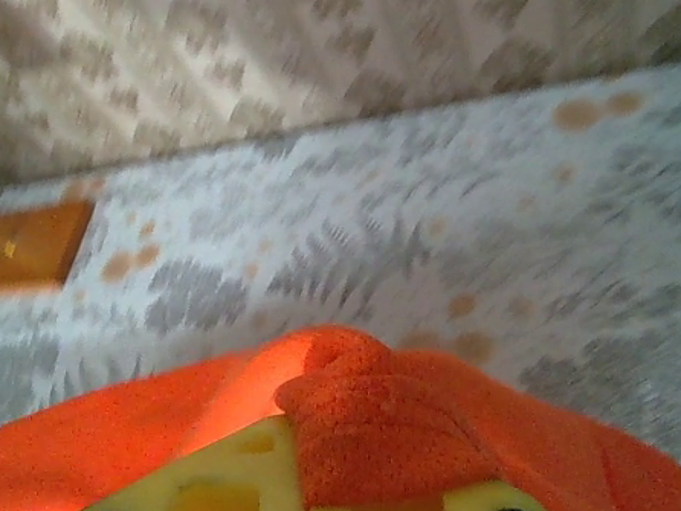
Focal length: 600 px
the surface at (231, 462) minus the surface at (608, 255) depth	-15.5 inches
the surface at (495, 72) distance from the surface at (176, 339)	15.9 inches
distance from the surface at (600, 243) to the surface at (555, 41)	7.8 inches
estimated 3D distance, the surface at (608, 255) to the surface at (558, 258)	1.4 inches
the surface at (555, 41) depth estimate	21.4 inches
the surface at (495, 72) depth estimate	22.9 inches
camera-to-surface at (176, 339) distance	22.7 inches
